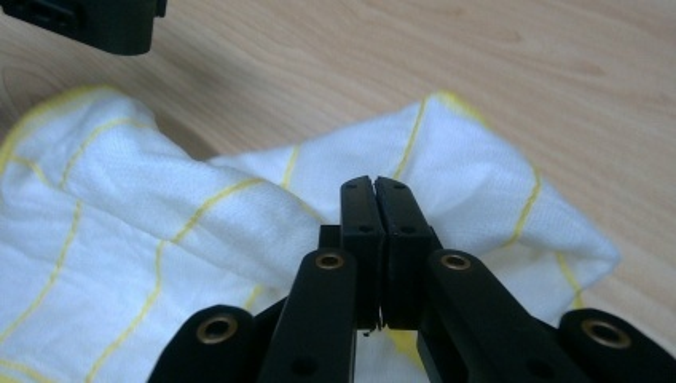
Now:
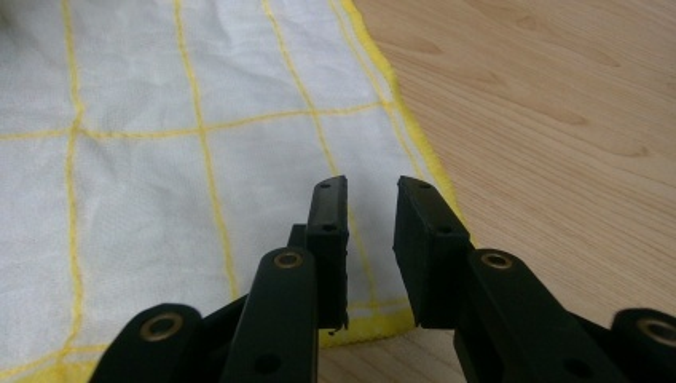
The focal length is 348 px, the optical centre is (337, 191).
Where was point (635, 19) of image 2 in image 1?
out of view
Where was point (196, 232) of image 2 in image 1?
hidden
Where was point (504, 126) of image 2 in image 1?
[672, 145]
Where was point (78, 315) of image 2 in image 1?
hidden
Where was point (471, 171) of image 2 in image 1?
[632, 184]
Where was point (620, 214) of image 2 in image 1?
out of view
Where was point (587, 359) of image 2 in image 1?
on the gripper
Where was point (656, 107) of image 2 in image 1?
out of view
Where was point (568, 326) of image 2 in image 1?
on the gripper
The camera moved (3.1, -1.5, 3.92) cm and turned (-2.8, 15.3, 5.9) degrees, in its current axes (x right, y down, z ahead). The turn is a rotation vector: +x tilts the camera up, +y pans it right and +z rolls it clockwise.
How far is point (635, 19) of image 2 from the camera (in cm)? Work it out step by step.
Same point in image 1: out of view, so can't triangulate
Estimated depth ≈ 22.6 cm
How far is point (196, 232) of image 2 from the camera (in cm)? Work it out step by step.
Same point in image 1: hidden, so can't triangulate
Estimated depth ≈ 12.4 cm
